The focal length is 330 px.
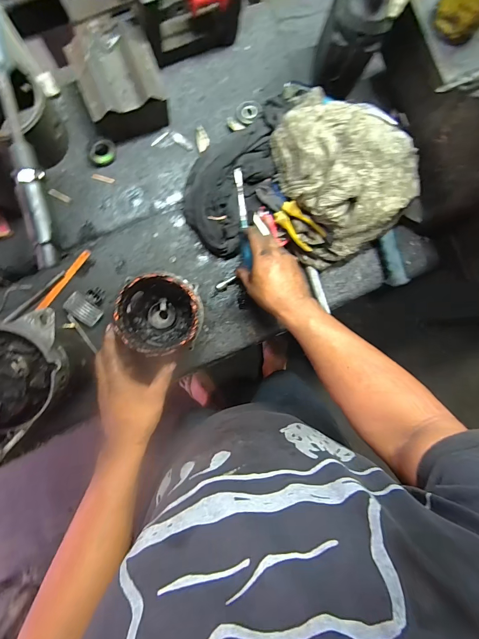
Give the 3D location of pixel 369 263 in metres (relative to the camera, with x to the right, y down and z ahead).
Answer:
(0.258, -0.111, 0.646)

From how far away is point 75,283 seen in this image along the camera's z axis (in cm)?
57.3

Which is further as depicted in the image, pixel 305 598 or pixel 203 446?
pixel 203 446

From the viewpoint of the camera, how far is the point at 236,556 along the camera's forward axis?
0.234 m

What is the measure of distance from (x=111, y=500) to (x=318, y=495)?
0.931 ft

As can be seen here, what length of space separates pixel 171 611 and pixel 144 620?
0.020 meters

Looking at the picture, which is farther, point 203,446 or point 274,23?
point 274,23

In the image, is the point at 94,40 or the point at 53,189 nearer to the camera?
the point at 94,40

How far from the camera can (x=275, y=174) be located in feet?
1.807

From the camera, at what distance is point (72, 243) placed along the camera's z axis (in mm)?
575

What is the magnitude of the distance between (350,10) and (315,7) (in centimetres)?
19.5

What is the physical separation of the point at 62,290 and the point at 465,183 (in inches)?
26.62

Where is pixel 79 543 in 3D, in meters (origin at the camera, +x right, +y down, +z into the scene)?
(-0.189, 0.265, 0.385)

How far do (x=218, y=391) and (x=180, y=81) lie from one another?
1016 mm

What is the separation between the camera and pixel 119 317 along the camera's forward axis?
1.536 feet

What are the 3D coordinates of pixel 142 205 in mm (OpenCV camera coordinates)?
(-175, -207, 588)

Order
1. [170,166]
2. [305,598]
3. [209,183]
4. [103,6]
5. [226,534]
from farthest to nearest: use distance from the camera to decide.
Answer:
[103,6] > [170,166] > [209,183] > [226,534] > [305,598]

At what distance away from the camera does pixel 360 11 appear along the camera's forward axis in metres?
0.462

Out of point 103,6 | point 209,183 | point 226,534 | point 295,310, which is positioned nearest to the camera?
point 226,534

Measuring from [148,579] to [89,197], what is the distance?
56.3 cm

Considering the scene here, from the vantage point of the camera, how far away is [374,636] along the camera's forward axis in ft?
0.533

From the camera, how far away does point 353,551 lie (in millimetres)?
208

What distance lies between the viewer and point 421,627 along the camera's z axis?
15.9 cm
